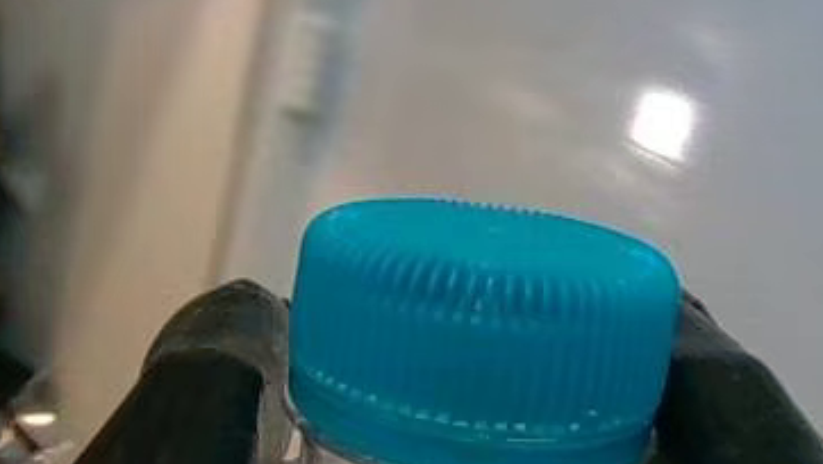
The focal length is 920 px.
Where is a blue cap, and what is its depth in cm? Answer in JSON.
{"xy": [480, 330], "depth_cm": 6.4}
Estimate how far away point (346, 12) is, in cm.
30.9
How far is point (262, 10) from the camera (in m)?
0.361
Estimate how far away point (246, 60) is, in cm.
36.9
